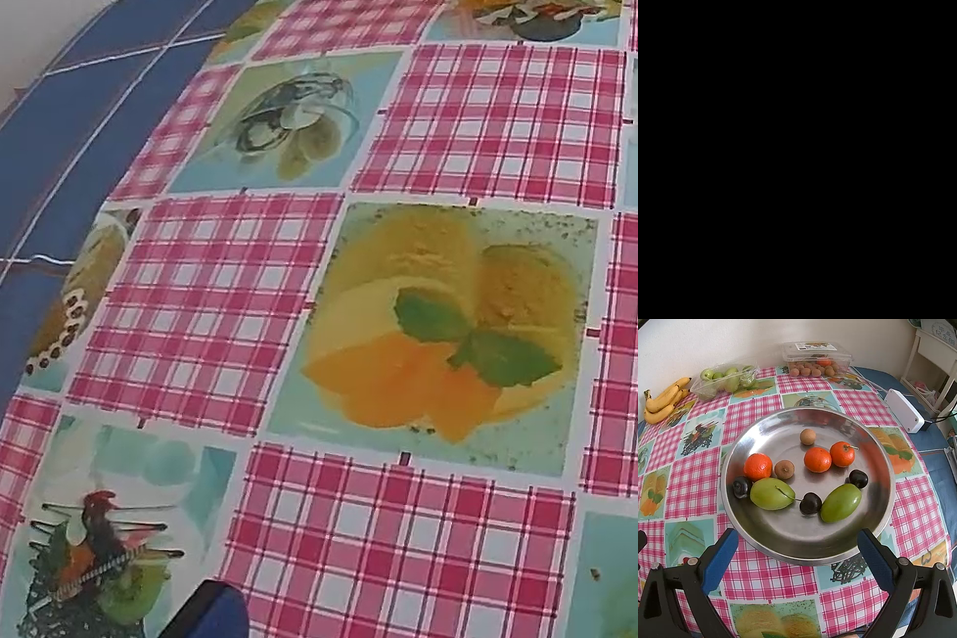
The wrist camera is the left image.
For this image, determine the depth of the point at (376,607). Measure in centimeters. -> 18.6 cm
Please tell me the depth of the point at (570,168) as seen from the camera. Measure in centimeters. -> 25.5 cm
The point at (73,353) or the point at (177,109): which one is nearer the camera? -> the point at (73,353)
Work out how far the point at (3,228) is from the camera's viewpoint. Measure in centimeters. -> 42.2 cm
